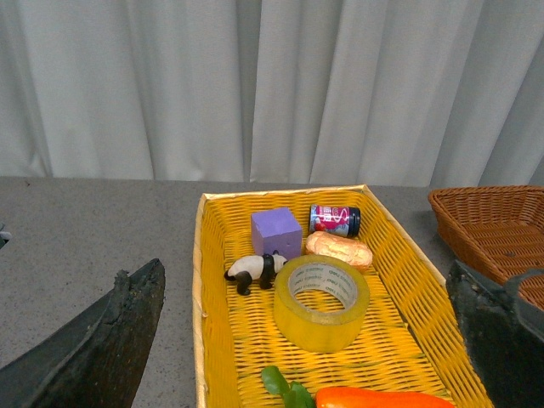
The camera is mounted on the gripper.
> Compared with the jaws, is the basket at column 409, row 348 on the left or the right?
right
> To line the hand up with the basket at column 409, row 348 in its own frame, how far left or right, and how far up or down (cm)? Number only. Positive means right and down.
(14.9, 26.7)
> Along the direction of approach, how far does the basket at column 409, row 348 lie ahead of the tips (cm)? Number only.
17.8
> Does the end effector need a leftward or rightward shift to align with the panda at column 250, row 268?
left
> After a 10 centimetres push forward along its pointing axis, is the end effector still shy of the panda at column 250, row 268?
yep
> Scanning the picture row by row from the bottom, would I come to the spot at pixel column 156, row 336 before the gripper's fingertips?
yep
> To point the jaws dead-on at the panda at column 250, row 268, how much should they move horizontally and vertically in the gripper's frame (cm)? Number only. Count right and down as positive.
(-3.7, 21.4)
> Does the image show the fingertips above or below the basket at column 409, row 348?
above
